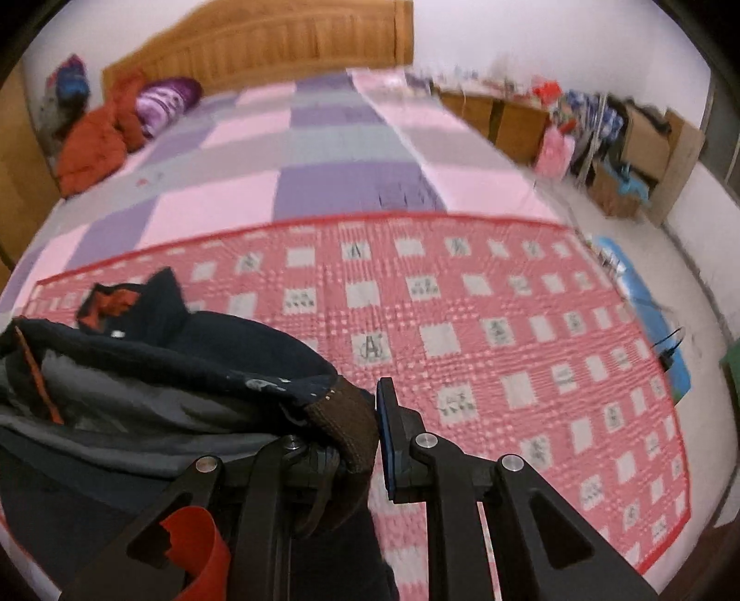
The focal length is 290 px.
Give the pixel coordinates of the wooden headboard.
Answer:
[277,42]

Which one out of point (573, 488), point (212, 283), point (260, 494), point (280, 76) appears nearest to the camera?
point (260, 494)

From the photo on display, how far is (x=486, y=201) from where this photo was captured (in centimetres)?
53.1

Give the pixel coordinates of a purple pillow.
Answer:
[167, 101]

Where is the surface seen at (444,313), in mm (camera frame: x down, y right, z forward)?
(0, 104, 353)

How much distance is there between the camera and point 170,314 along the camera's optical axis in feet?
1.019

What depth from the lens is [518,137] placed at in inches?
57.66

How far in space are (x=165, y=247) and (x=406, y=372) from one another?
491 mm

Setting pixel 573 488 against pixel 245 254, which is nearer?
pixel 573 488

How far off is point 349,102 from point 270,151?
0.573 meters

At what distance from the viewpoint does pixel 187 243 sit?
44.5 centimetres

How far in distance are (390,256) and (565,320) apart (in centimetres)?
29.1

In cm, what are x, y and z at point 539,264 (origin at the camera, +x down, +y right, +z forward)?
(-8.5, 31.0, 42.5)

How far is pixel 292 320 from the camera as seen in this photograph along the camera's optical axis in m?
0.351

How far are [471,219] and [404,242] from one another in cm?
16.0

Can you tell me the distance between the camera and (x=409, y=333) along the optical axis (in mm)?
336

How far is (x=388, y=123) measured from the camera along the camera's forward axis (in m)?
0.789

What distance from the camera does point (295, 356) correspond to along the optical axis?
28.5 centimetres

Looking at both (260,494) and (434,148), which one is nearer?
(260,494)

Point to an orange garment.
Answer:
[92, 143]
